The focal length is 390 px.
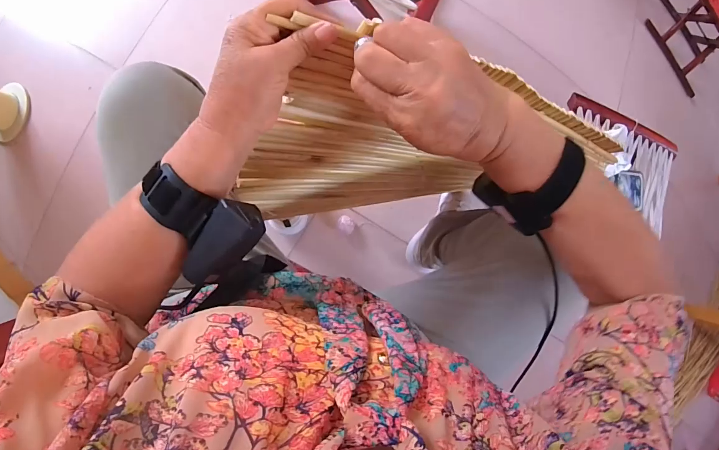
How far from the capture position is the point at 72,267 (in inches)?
8.92

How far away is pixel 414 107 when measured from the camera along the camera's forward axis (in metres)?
0.220

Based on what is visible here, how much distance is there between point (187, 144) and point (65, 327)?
0.156 meters

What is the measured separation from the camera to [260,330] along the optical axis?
228 millimetres

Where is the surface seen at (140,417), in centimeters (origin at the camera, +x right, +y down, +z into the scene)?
(-10.4, 10.1, 15.3)

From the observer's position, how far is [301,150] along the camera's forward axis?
1.306 feet

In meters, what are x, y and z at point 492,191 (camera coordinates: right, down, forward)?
(0.113, -0.026, 0.309)

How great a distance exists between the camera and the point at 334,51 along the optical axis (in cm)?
25.5

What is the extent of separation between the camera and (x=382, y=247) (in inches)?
33.28

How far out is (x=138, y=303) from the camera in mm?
252

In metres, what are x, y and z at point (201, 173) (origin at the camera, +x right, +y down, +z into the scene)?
(-0.107, -0.034, 0.244)

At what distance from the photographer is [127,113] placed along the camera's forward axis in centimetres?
34.4

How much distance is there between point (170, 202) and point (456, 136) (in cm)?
19.7

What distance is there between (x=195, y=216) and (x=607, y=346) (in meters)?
0.312

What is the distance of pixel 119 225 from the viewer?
0.236m
